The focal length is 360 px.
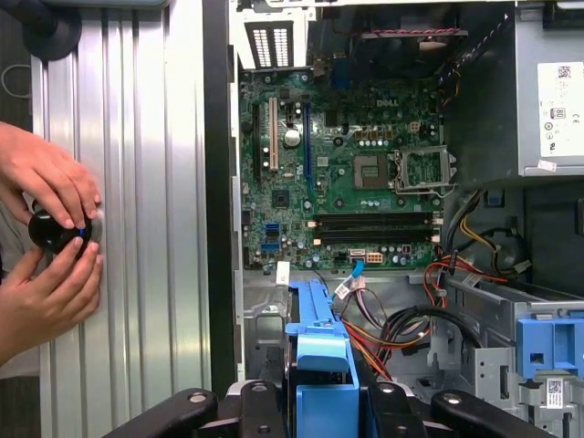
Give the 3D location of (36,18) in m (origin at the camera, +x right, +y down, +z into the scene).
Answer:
(-0.302, -0.242, 0.422)

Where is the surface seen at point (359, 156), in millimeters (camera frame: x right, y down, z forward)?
(81, -82, 437)

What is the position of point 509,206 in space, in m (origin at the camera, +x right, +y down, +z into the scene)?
(0.272, -0.021, 0.447)

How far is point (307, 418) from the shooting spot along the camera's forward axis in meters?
0.116

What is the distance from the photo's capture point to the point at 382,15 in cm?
29.6

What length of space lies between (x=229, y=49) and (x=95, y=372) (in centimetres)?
43.1

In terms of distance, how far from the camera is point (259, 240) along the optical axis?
440mm

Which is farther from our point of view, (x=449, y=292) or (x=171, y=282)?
(x=171, y=282)

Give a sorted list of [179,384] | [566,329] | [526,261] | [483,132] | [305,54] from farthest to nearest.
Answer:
1. [179,384]
2. [526,261]
3. [305,54]
4. [483,132]
5. [566,329]

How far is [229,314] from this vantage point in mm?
287

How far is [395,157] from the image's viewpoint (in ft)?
1.431

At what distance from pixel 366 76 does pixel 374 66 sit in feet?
0.097

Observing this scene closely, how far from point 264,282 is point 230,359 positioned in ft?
0.544

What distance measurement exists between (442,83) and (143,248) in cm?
42.6

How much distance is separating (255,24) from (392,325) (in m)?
0.344

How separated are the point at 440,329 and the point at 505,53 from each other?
0.281 meters

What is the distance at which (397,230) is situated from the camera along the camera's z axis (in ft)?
1.425

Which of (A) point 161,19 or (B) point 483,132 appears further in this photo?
(A) point 161,19

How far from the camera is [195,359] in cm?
46.3

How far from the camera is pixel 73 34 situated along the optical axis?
0.454m

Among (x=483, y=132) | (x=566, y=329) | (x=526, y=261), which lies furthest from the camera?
(x=526, y=261)

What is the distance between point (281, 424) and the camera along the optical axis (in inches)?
3.56
